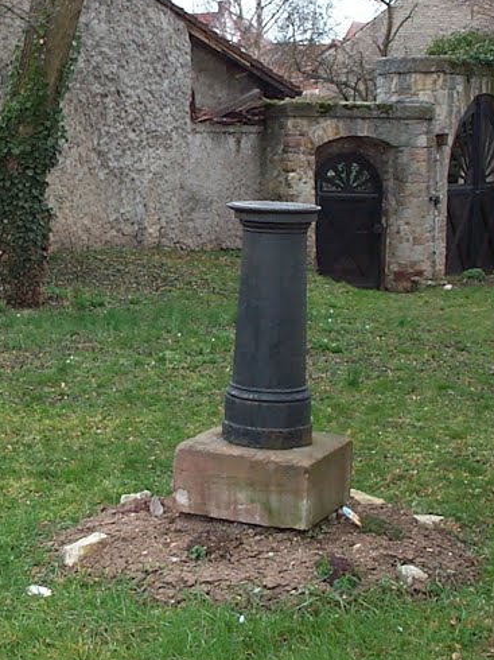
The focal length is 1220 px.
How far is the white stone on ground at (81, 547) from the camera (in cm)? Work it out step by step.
Edges: (60, 559), (107, 537)
Actual size: about 22.0 cm
Size in pixels = sqrt((107 - 60)^2 + (559 - 537)^2) = 52 px
Depth = focal length * actual size / size in pixels = 1220 * 22.0 / 52 = 516.2 cm
